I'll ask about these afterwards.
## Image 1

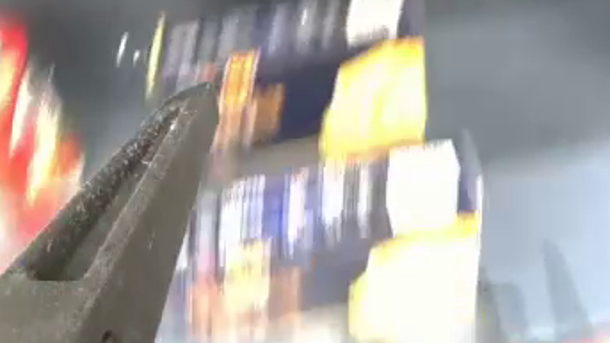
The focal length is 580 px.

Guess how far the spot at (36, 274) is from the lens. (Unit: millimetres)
82
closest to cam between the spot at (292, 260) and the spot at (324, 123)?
spot at (292, 260)
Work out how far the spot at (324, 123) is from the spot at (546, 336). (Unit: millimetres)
186
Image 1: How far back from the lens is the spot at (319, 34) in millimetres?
331
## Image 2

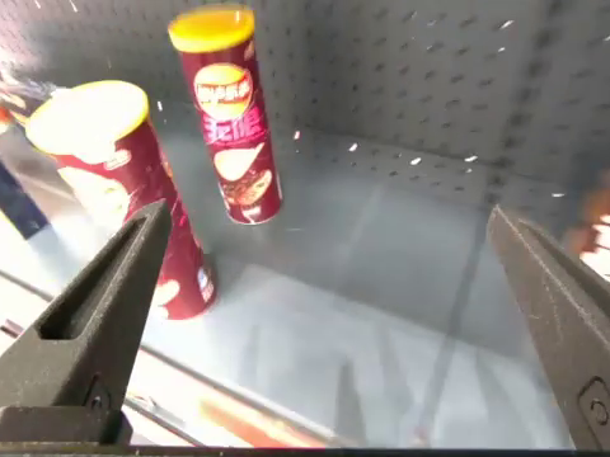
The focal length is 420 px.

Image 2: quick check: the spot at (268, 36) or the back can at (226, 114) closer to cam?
back can at (226, 114)
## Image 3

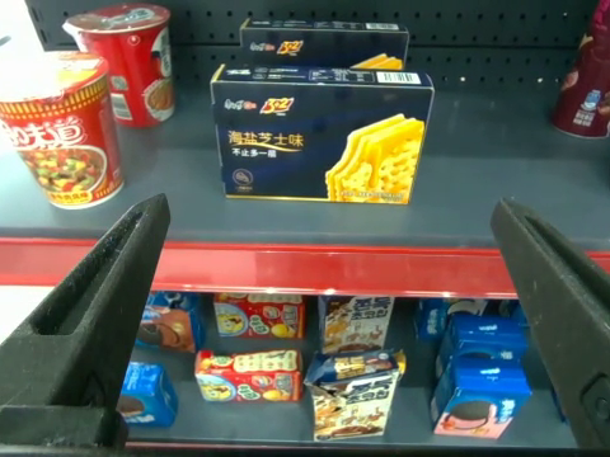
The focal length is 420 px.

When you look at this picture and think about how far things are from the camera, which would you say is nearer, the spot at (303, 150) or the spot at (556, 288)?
spot at (556, 288)
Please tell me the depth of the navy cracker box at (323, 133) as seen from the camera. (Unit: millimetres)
305
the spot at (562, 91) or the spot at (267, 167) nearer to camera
spot at (267, 167)
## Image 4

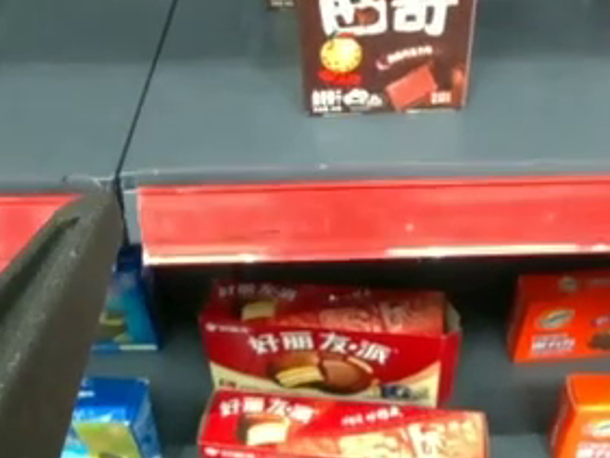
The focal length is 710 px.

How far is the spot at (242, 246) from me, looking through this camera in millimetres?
365
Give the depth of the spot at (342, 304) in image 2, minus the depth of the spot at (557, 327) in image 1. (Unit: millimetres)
97
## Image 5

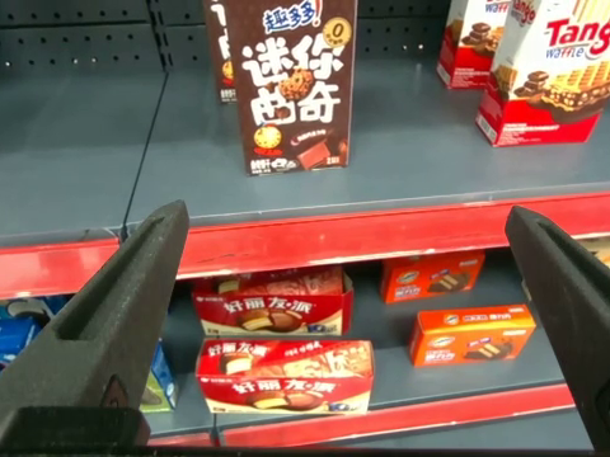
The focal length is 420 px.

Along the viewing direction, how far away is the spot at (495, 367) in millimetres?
679
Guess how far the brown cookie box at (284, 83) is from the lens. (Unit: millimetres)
310
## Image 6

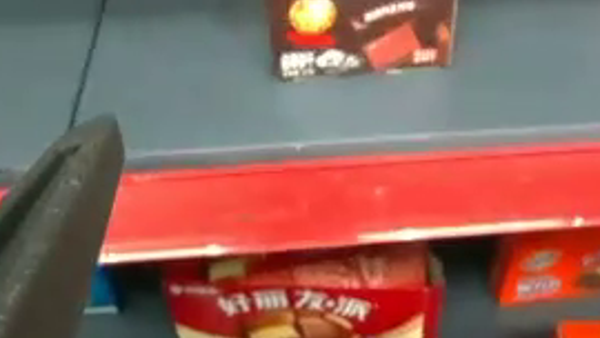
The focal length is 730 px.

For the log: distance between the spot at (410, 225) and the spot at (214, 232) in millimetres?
91
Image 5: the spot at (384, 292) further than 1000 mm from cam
No
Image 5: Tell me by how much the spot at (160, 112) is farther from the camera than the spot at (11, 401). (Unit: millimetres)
390
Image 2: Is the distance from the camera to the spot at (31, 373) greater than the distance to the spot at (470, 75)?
No
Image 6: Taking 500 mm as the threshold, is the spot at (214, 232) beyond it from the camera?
No
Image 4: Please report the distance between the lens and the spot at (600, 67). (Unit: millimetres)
442
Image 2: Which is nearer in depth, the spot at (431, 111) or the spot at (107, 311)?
spot at (107, 311)
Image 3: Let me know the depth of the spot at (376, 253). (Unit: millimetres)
307
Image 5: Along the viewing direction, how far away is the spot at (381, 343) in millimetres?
706
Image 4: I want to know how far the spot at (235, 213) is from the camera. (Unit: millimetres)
360
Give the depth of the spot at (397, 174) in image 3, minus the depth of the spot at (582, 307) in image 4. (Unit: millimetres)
-399
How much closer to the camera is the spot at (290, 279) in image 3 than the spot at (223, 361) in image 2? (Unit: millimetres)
52
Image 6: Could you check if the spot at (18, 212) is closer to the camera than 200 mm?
Yes
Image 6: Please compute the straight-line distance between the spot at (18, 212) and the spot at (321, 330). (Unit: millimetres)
594
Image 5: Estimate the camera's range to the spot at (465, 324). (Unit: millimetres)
630
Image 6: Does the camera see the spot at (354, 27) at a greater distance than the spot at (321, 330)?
No
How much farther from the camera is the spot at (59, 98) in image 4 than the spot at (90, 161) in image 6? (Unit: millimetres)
314
